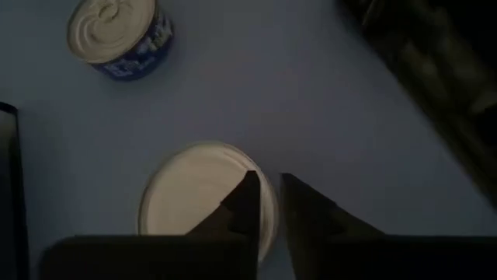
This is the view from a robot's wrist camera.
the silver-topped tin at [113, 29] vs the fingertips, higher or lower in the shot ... higher
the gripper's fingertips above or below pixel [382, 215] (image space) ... above
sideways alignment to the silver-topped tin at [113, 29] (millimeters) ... left 125
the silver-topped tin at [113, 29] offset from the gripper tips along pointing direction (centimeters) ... 13.1
